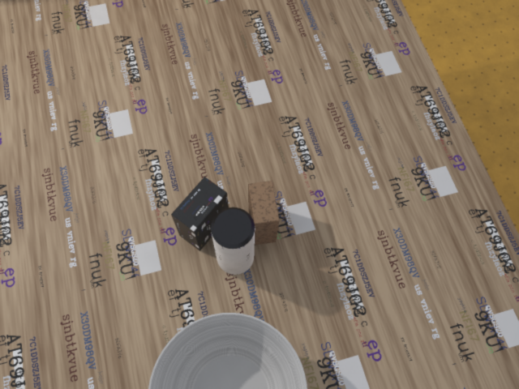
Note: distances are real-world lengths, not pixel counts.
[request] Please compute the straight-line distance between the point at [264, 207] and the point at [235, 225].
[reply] 6.7 cm
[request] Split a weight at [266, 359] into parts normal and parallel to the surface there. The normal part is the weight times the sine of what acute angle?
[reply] 34°
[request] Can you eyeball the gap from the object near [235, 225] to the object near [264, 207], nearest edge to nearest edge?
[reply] 0.6 cm
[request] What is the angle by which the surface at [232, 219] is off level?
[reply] 0°
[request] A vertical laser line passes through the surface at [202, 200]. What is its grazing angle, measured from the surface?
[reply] 90°
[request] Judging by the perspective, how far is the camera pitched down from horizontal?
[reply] 67°
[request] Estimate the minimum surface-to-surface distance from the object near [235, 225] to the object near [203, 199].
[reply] 2.0 cm
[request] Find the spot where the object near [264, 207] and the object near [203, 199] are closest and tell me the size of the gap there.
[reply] 2.9 cm
